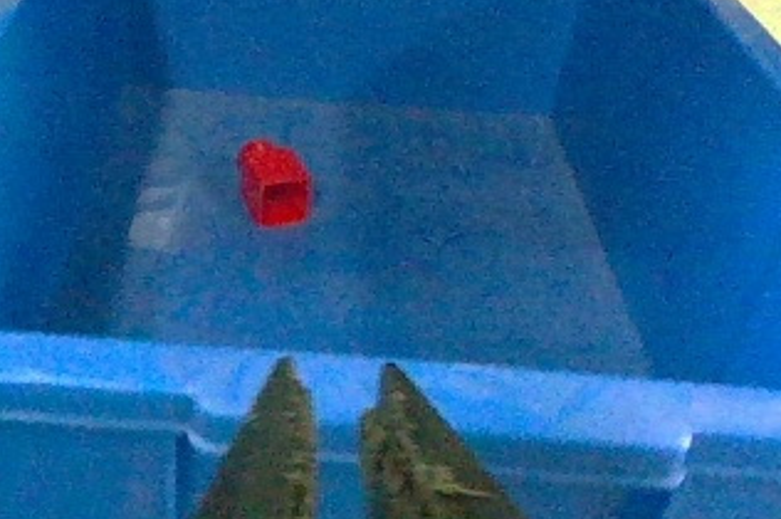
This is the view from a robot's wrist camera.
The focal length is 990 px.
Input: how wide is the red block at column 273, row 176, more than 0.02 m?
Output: Yes
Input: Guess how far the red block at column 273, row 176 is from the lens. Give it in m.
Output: About 0.603 m
